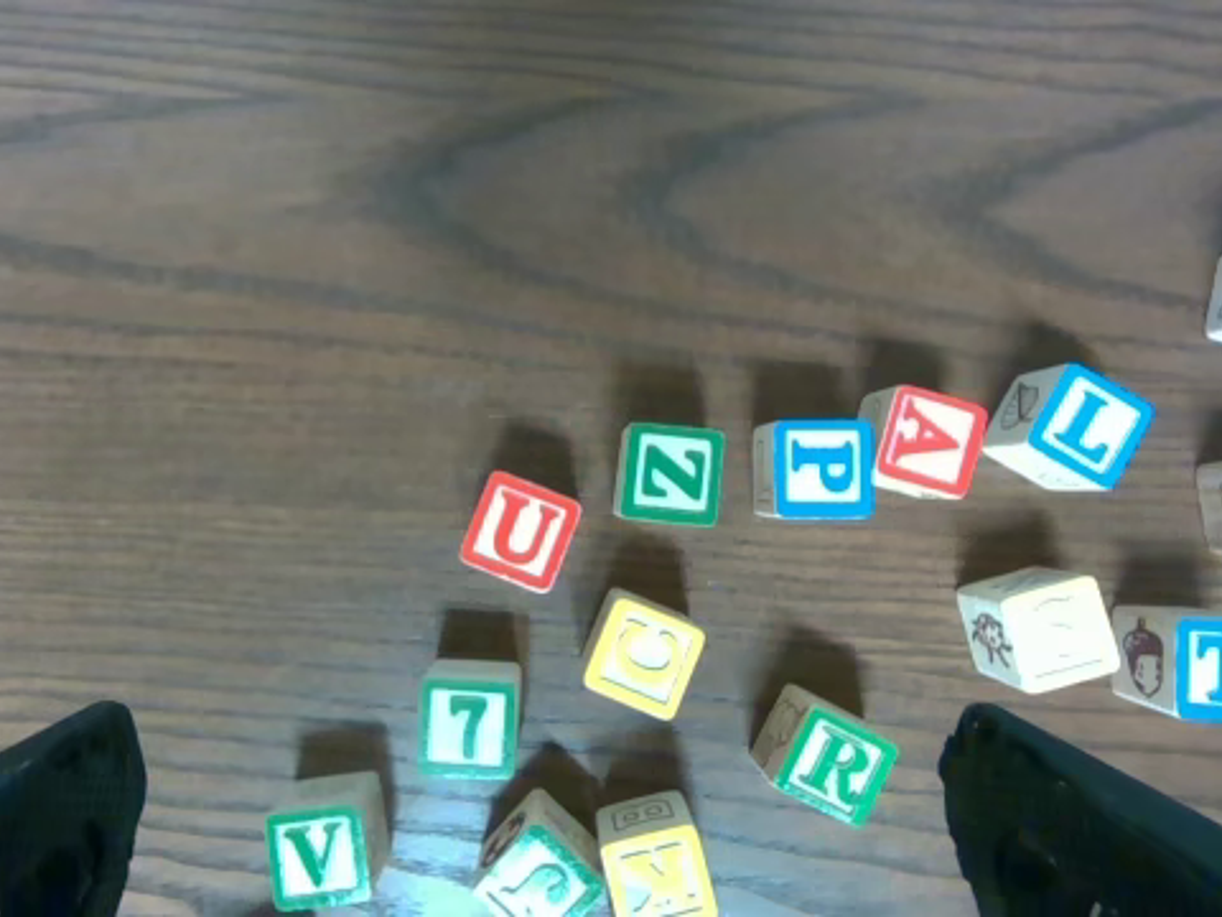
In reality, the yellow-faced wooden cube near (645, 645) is 3 cm wide.
